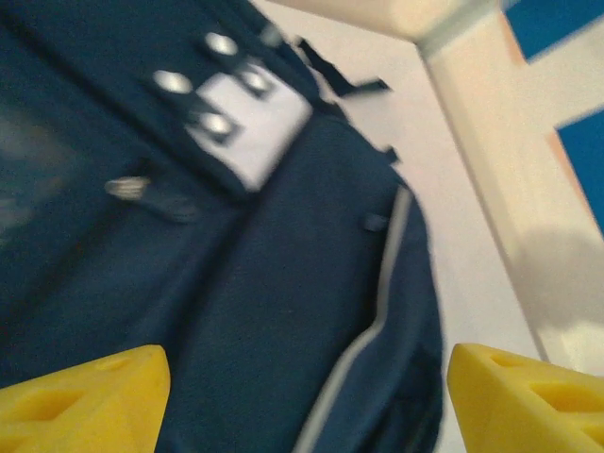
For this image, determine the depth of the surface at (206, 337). approximately 7.4in
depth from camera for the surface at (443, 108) approximately 26.8in
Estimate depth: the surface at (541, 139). approximately 23.0in
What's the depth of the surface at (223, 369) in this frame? approximately 7.5in
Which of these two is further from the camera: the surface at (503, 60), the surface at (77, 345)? the surface at (503, 60)
